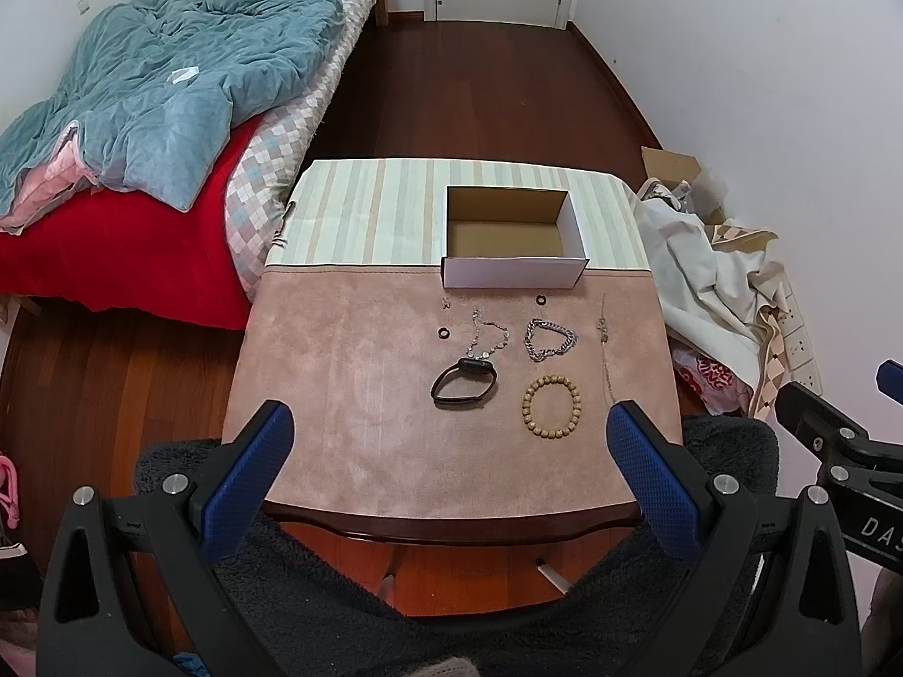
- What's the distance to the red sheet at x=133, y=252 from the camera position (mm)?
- 557 mm.
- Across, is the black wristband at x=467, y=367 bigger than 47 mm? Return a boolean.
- True
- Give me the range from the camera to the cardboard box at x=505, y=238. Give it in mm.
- 546 mm.
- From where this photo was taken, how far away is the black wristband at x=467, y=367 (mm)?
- 425 mm.
